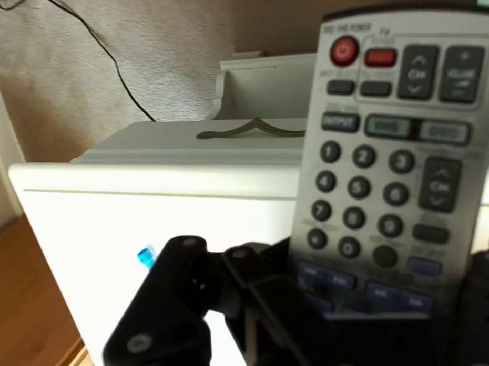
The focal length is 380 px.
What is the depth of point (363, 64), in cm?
10.4
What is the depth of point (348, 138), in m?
0.107
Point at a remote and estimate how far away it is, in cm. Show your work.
Position in the image: (413, 60)
Endpoints: (304, 145), (486, 172)
Size in the image = √((486 - 304)² + (172 - 145)²) = 184 px
True size ≈ 4.8 cm
Distance from the camera = focal length · true size / size in the image = 380 · 4.8 / 184 = 9.9 cm
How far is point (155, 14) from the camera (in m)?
0.989
